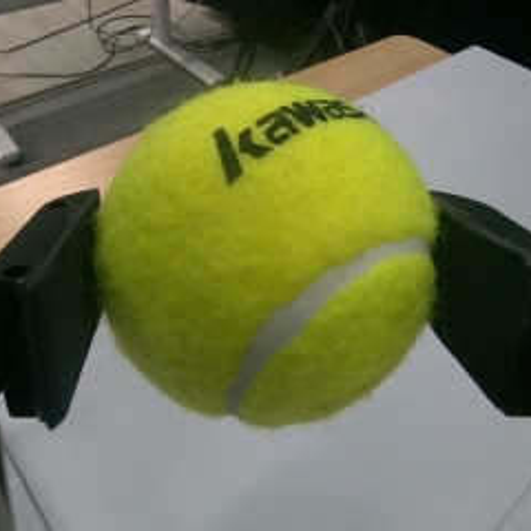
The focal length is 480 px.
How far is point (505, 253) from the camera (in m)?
0.078
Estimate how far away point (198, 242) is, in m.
0.064
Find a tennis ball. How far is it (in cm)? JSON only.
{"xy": [266, 215], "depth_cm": 6.2}
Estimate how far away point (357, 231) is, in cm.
6.4
